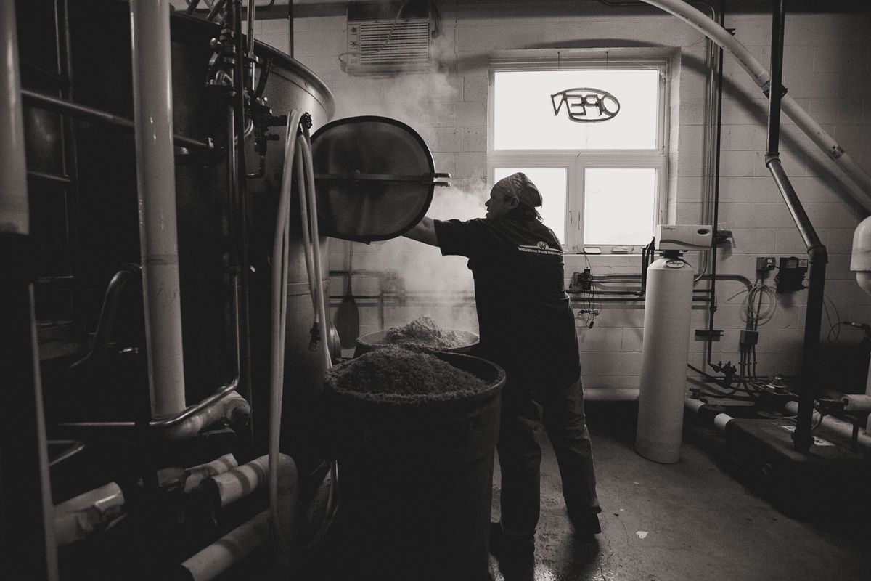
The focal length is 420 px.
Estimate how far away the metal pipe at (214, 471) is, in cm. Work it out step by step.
Endpoints: (184, 486), (236, 460)
Actual size ≈ 18.0 cm
Apparent size = √((236 − 184)² + (486 − 460)²) = 58 px
Distance from the camera = focal length × actual size ÷ apparent size = 420 × 18.0 ÷ 58 = 130.3 cm
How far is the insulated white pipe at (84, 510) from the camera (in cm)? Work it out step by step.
Endpoints: (54, 528), (124, 499)
Actual size ≈ 17.6 cm
Apparent size = √((124 − 54)² + (528 − 499)²) = 76 px
Distance from the camera = focal length × actual size ÷ apparent size = 420 × 17.6 ÷ 76 = 97.3 cm
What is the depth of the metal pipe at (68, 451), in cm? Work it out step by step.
Endpoints: (47, 446), (85, 446)
Actual size ≈ 9.2 cm
Apparent size = 85 − 47 = 38 px
Distance from the camera = focal length × actual size ÷ apparent size = 420 × 9.2 ÷ 38 = 101.7 cm
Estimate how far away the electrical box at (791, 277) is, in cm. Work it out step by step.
Endpoints: (791, 256), (790, 293)
Actual size ≈ 27.2 cm
Apparent size = √((791 − 790)² + (293 − 256)²) = 37 px
Distance from the camera = focal length × actual size ÷ apparent size = 420 × 27.2 ÷ 37 = 308.8 cm
